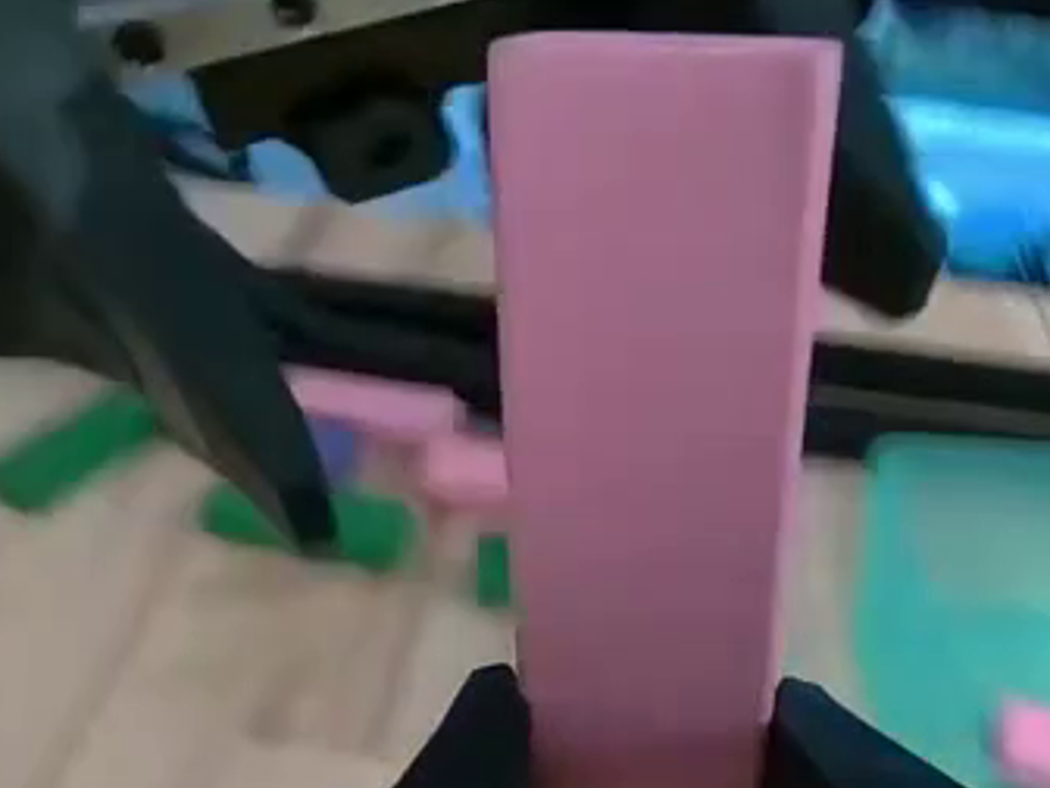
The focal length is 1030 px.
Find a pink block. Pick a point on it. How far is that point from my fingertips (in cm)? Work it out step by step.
Where the fingertips would meet: pixel (701, 725), depth ≈ 10.9 cm
Pink block: pixel (664, 132), depth ≈ 7.2 cm
Forward = object depth − fingertip depth = 7.2 − 10.9 = -3.7 cm
Right of the fingertips ≈ -0.6 cm
Down from the fingertips ≈ -4.8 cm
Distance = √(forward² + right² + down²) = √((-3.7)² + (-0.6)² + (-4.8)²) = 6.1 cm
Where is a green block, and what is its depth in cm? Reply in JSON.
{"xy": [32, 476], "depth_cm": 37.2}
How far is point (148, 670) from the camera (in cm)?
32.4
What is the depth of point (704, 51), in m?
0.069
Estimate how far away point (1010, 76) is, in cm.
296.1
